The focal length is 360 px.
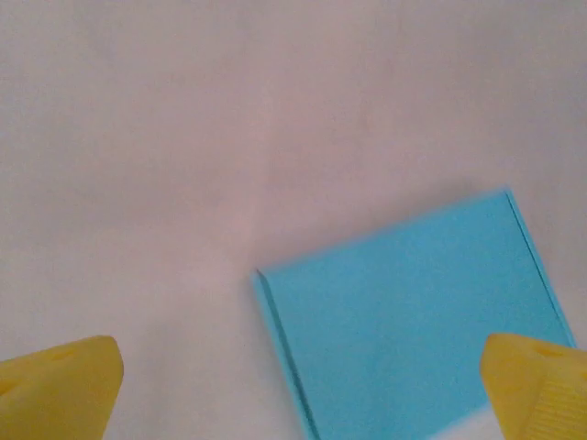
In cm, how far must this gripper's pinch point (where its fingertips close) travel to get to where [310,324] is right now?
12.1

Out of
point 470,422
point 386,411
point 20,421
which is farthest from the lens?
point 470,422

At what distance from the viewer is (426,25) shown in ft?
1.07

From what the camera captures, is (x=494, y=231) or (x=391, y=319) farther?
(x=494, y=231)

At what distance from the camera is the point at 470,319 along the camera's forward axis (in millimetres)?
236

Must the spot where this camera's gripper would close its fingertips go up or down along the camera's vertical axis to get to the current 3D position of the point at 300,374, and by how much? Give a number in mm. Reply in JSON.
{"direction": "down", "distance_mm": 53}

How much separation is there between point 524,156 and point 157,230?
1.019ft

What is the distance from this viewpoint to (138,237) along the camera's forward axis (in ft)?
0.74

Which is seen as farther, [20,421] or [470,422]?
[470,422]

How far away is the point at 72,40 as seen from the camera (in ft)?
0.81

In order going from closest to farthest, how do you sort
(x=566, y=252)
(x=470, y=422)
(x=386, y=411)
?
(x=386, y=411)
(x=470, y=422)
(x=566, y=252)

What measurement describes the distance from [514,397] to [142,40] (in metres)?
0.29

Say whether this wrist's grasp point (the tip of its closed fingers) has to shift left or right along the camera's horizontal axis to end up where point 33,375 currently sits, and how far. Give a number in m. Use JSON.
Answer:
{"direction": "left", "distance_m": 0.053}

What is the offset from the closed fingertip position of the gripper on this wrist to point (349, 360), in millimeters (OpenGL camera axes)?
(31, -48, -118)

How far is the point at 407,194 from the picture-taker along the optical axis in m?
0.28

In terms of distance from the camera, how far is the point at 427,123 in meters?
0.30

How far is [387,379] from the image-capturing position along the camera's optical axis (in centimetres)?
21.4

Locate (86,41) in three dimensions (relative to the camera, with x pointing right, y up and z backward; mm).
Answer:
(-144, 123, -248)

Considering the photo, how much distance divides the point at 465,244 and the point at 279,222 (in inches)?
5.10

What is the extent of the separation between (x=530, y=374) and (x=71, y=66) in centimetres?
29.4

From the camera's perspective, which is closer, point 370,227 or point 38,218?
point 38,218

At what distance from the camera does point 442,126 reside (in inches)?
11.92

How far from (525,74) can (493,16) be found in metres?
0.07

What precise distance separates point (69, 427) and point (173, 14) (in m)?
0.28

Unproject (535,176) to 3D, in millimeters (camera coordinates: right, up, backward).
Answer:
(212, 38, -315)

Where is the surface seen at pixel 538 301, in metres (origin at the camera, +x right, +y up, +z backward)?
(0.173, -0.058, -0.252)

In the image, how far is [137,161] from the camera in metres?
0.24
